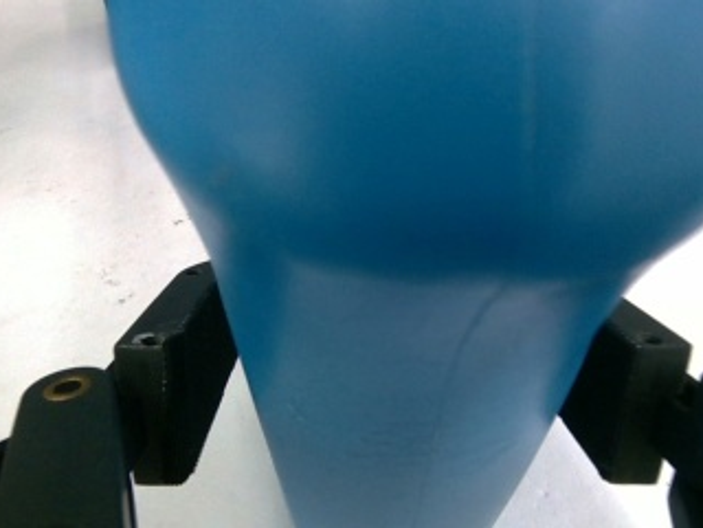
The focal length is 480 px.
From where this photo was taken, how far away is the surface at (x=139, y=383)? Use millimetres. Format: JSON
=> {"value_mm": 67}
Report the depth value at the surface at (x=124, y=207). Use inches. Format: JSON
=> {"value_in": 10}
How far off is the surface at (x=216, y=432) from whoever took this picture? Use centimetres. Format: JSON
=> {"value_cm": 17}
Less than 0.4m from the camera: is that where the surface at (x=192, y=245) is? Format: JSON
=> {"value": true}
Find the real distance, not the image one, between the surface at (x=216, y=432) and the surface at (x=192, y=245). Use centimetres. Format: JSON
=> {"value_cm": 10}
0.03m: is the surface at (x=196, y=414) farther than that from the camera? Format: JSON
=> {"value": true}
